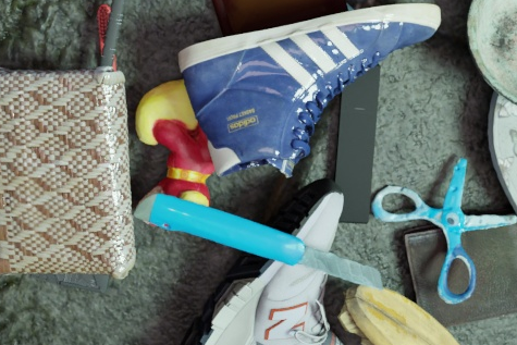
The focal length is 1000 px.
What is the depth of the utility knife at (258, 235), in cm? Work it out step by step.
Opposite edges: (138, 203), (379, 275)
Real span across the view ≈ 21.2 cm
Span in the image = sqrt((379 - 138)^2 + (275 - 203)^2) = 252 px
Distance from the camera = focal length * real span / span in the image = 1000 * 21.2 / 252 = 84.1 cm
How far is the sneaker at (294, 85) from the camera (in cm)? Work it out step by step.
Opposite edges: (181, 76), (441, 21)
Real span across the view ≈ 22.6 cm
Span in the image = sqrt((441 - 181)^2 + (76 - 21)^2) = 266 px
Distance from the camera = focal length * real span / span in the image = 1000 * 22.6 / 266 = 85.0 cm
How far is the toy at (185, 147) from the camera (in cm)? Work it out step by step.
Opposite edges: (165, 81), (203, 205)
Real span across the view ≈ 11.6 cm
Span in the image = sqrt((203 - 165)^2 + (205 - 81)^2) = 130 px
Distance from the camera = focal length * real span / span in the image = 1000 * 11.6 / 130 = 89.2 cm
